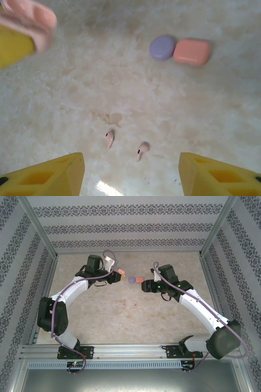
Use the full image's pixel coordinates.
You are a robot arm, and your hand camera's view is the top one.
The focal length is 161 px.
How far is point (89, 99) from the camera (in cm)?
36.7
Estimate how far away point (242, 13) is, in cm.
28.0
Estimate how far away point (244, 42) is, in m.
0.268
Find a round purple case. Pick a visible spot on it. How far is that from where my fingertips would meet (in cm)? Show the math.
Where the fingertips would meet: at (131, 160), depth ≈ 9.3 cm
Round purple case: at (162, 47), depth ≈ 30.3 cm
Ahead = object depth - fingertip depth = 30.3 - 9.3 = 21.0 cm
Right of the fingertips ≈ 6.0 cm
Down from the fingertips ≈ -13.3 cm
Distance = sqrt(ahead^2 + right^2 + down^2) = sqrt(21.0^2 + 6.0^2 + (-13.3)^2) = 25.6 cm
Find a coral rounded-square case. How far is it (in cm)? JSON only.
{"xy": [191, 51], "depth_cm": 27.8}
